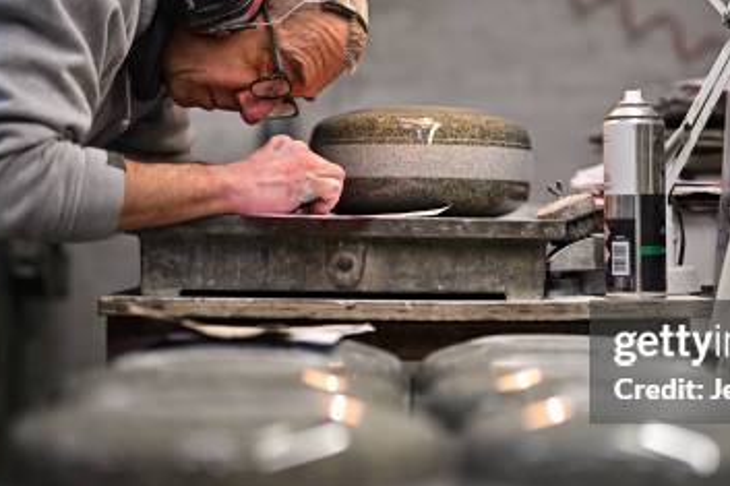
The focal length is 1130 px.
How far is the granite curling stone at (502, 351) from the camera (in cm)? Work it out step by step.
Edges: (417, 367), (590, 349)
Physical span: about 16.2 cm
Span in pixels = sqrt((590 - 417)^2 + (367 - 349)^2) = 174 px
Depth = focal length * physical span / span in pixels = 1130 * 16.2 / 174 = 105.2 cm
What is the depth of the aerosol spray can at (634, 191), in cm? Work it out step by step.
Edges: (633, 88), (638, 293)
Physical span: about 31.7 cm
Span in pixels = sqrt((638 - 633)^2 + (293 - 88)^2) = 205 px
Depth = focal length * physical span / span in pixels = 1130 * 31.7 / 205 = 174.7 cm
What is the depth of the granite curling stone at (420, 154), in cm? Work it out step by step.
Edges: (309, 146), (531, 146)
Physical span: about 35.7 cm
Span in pixels = 531 - 309 = 222 px
Depth = focal length * physical span / span in pixels = 1130 * 35.7 / 222 = 181.7 cm
